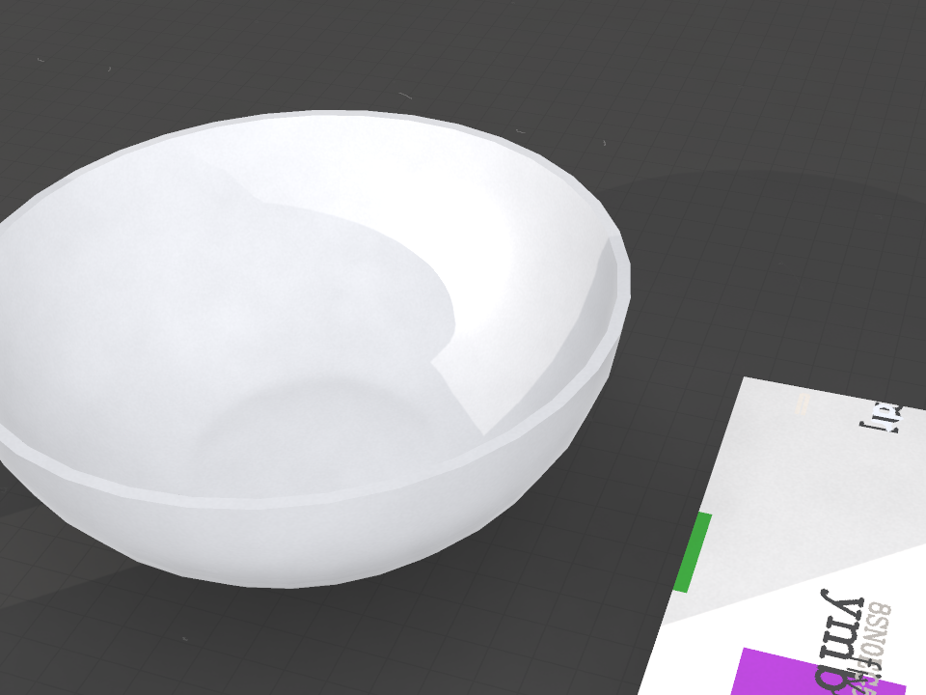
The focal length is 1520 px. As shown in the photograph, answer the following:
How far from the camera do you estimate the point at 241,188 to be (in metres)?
0.418

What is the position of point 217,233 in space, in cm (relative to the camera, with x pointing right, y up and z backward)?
(-6.8, 3.1, -41.8)

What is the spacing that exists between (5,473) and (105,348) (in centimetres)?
4.1

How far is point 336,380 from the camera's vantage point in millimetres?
411

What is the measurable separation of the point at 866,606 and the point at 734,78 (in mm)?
283

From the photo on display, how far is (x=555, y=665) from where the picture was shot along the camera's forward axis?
33.5 cm

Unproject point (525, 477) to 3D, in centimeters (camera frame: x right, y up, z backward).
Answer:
(1.3, -2.7, -32.1)

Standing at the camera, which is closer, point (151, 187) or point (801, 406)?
point (801, 406)

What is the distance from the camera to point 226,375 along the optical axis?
411 mm

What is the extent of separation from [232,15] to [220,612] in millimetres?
320

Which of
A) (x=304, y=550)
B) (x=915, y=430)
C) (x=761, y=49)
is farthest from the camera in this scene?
(x=761, y=49)

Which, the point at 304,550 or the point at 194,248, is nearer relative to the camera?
the point at 304,550

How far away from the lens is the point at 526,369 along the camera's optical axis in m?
0.389

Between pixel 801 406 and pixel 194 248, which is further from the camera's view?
pixel 194 248

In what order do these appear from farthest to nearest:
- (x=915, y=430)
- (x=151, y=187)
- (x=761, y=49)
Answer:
(x=761, y=49)
(x=151, y=187)
(x=915, y=430)

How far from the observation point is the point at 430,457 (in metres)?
0.385

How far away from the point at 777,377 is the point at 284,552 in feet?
0.545

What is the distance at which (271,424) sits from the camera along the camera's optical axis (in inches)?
15.64

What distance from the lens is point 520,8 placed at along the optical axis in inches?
23.63

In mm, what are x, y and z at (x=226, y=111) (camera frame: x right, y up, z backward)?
(-84, 84, -541)

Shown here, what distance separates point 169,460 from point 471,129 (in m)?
0.117

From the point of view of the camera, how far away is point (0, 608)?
0.354 m

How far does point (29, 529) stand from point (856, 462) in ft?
0.653
